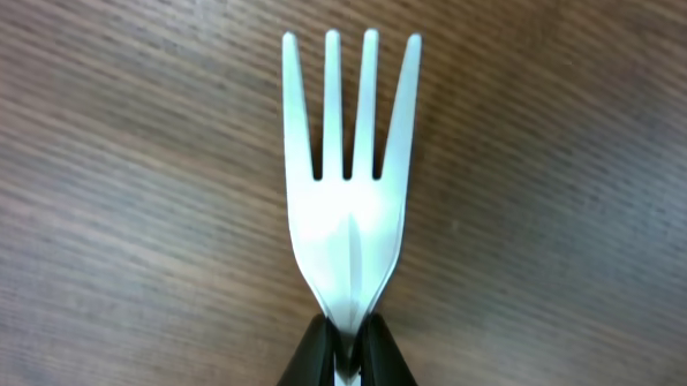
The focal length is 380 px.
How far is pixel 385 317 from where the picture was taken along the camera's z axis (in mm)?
100

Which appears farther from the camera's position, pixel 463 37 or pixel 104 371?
pixel 104 371

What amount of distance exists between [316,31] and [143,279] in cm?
7.5

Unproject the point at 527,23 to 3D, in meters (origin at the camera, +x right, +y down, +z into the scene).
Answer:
(0.038, -0.035, 0.076)

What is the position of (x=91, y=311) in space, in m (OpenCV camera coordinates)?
(-0.068, 0.032, 0.101)

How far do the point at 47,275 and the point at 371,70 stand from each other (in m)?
0.10

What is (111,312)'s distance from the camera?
0.10 m

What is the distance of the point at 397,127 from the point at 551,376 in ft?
0.29

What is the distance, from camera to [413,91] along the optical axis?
80 mm

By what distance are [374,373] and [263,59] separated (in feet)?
0.21

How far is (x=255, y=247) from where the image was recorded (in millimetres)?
94

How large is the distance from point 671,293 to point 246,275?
0.11 meters

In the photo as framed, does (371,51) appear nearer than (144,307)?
Yes

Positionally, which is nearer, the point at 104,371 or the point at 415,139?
the point at 415,139

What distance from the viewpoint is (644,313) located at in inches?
3.91

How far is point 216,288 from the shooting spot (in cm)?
9.8

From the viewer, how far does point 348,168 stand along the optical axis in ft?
0.28

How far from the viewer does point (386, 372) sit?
0.206 ft

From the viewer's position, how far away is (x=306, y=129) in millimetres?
82

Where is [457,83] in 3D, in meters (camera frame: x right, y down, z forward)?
(0.024, -0.023, 0.080)
